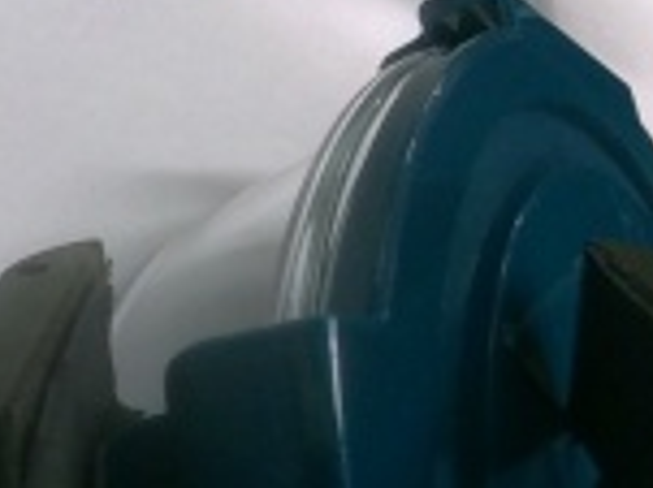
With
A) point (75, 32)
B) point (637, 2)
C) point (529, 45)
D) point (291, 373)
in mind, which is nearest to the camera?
point (291, 373)

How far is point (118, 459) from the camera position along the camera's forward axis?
3.24 inches

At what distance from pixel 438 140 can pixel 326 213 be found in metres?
0.014

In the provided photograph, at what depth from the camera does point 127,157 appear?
0.158 meters

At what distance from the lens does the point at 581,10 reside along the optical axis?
38.6cm

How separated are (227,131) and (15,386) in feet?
0.387

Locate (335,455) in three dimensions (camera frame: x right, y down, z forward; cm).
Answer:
(0.1, 1.6, 7.0)

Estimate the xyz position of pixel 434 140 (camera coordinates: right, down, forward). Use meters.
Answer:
(0.010, -0.010, 0.093)

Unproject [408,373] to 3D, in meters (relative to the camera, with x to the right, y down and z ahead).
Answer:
(0.007, 0.011, 0.080)

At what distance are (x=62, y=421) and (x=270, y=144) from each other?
0.122m

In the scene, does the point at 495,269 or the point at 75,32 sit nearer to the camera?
the point at 495,269

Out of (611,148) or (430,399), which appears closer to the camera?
(430,399)

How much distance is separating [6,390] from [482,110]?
0.062 meters

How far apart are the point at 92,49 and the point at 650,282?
0.103m

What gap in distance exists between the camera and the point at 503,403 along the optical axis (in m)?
0.093

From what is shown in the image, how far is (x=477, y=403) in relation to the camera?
0.089 m

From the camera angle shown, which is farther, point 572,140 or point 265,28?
point 265,28

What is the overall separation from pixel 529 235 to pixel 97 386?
5.3 cm

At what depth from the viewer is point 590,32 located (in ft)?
1.283

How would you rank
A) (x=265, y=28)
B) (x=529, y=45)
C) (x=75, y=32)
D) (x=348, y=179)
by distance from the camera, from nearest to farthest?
(x=348, y=179), (x=529, y=45), (x=75, y=32), (x=265, y=28)

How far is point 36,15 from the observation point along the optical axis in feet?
0.486

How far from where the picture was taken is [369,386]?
0.075 m

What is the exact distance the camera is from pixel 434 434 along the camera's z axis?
0.082m
